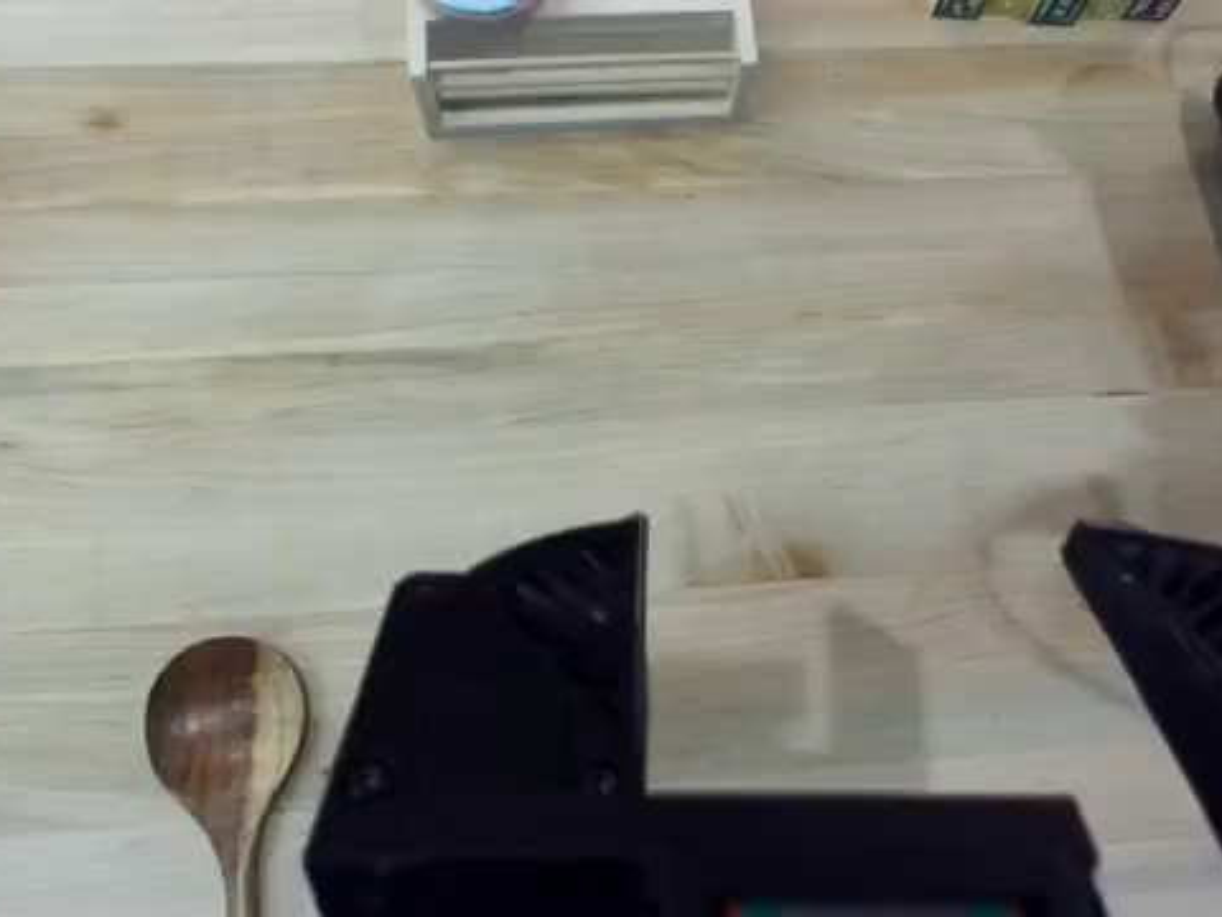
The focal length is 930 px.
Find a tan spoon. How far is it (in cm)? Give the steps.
Pixel: (227, 711)
Edge pixels: (149, 752), (279, 788)
Size in pixels = sqrt((279 - 149)^2 + (788 - 752)^2) = 135 px
Physical size: about 6.2 cm
Distance from the camera = focal length * physical size / size in pixels = 930 * 6.2 / 135 = 42.7 cm
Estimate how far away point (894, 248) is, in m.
0.53
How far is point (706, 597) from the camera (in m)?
0.47
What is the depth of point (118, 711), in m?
0.44
